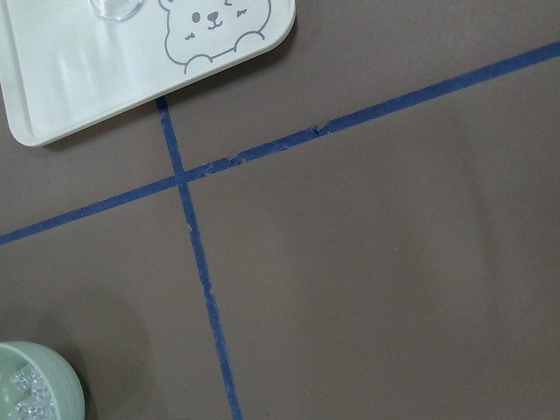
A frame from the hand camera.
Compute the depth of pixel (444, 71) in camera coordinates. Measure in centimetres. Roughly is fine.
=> 30 centimeters
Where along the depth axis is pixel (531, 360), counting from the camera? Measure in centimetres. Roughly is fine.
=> 28 centimeters
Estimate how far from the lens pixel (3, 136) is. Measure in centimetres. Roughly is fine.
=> 43 centimeters
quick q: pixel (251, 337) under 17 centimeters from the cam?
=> no
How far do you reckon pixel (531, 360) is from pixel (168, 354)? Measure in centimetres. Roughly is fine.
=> 29 centimeters
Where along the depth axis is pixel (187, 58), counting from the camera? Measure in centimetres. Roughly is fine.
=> 36 centimeters
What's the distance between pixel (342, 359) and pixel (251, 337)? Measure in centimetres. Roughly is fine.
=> 8 centimeters
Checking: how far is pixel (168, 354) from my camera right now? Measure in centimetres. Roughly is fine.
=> 37 centimeters
